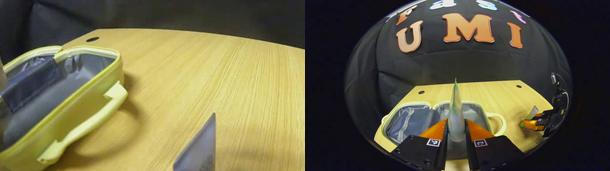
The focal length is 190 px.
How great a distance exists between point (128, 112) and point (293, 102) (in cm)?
27.2

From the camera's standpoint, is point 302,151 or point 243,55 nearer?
point 302,151

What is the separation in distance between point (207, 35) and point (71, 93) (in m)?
0.417

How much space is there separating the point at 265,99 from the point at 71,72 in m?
0.413

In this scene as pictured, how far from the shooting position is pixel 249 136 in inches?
8.25

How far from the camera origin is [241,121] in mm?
235

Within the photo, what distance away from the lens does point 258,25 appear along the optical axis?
439mm

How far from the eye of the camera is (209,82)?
32.9cm

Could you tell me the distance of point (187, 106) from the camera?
0.286 m

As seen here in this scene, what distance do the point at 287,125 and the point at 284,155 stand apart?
2.35 inches

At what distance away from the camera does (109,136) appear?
0.260 meters

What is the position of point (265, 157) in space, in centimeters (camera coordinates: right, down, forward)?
(13.0, 9.7, 17.7)

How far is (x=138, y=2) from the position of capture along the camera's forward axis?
60.5 centimetres

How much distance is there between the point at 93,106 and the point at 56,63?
0.210m

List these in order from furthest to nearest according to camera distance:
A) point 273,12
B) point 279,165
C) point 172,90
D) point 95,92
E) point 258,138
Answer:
point 273,12
point 172,90
point 95,92
point 258,138
point 279,165

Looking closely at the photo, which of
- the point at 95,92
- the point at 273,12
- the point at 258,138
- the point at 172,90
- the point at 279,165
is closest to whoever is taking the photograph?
the point at 279,165

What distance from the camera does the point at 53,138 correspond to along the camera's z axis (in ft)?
0.666

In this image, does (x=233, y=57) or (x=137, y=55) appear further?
(x=137, y=55)

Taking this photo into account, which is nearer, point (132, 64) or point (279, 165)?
point (279, 165)

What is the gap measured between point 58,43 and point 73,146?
0.856 metres

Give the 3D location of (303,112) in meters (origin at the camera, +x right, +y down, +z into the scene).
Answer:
(0.230, 0.043, 0.219)

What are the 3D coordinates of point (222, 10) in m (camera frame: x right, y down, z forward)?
(0.187, -0.249, 0.472)

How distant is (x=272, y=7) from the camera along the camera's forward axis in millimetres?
375
